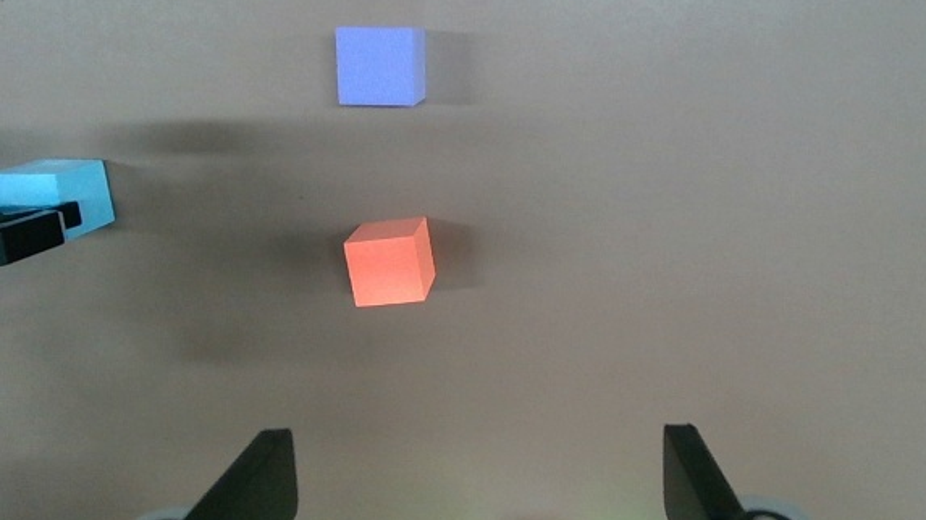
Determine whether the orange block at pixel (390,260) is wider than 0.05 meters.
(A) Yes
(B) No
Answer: (A) Yes
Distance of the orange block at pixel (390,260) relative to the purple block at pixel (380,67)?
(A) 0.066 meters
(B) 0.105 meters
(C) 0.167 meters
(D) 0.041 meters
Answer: (C) 0.167 meters
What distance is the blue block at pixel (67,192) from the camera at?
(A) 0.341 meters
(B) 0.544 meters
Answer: (B) 0.544 meters
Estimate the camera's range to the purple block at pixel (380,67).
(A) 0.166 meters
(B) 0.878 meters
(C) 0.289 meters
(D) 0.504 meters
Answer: (D) 0.504 meters
